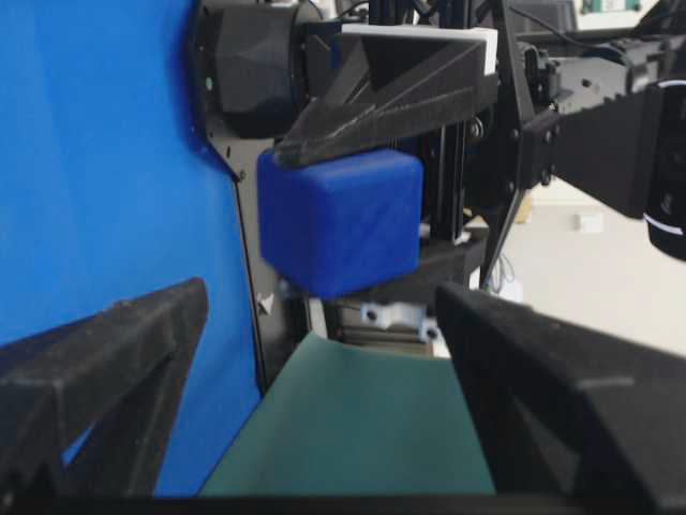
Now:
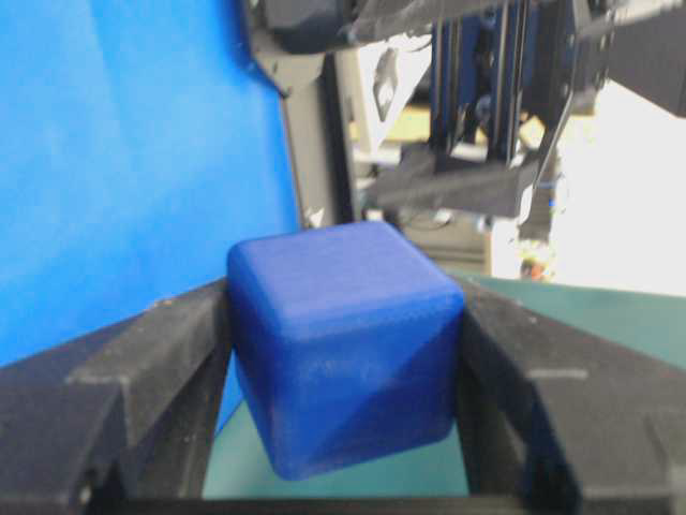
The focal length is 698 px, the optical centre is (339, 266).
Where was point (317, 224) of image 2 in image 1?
[269, 311]
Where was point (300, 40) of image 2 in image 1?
[253, 125]
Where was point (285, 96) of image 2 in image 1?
[238, 180]
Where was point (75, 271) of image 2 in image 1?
hidden
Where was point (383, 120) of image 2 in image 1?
hidden
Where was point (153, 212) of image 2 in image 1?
[101, 296]
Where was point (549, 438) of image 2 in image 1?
on the gripper
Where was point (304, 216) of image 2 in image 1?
[256, 300]
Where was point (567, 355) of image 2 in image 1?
on the gripper
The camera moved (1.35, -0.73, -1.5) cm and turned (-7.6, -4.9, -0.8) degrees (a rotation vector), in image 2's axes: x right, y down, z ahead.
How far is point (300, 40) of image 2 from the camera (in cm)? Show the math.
Same point in image 1: (253, 125)
Lens distortion: small
With the camera's turn undone = (253, 125) rotated by (7.6, 4.9, 0.8) degrees = (314, 26)
Disparity in x = 314 - 300 = 14 px
Pixels from centre = 314 - 339 = -25 px
Depth = (focal length · move right - pixels from centre · move ahead) / disparity = (698 · 1.35 - (-25) · (-1.5)) / 14 = (942.3 - 37.5) / 14 = 904.8 / 14 = 64.6 cm
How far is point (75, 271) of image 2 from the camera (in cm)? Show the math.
Same point in image 1: hidden, so can't triangulate
Depth by eye ≈ 47.0 cm
